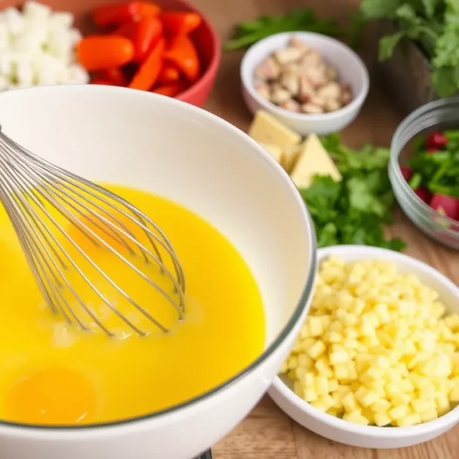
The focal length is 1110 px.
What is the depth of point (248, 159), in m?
0.555
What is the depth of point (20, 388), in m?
0.531
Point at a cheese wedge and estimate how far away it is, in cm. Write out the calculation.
Position in the image: (313, 163)
Edges: (304, 187), (320, 141)
Size in pixels = sqrt((320 - 304)^2 + (187 - 141)^2) = 49 px
True size: about 3.0 cm
Distance from the camera = focal length * true size / size in pixels = 1110 * 3.0 / 49 = 68.0 cm
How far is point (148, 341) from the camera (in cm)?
54.5
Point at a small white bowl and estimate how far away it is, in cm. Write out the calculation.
Position in the image: (333, 56)
Edges: (240, 67), (367, 93)
Size in pixels = sqrt((367 - 240)^2 + (93 - 67)^2) = 130 px
True size: about 8.7 cm
Distance from the camera = focal length * true size / size in pixels = 1110 * 8.7 / 130 = 74.3 cm
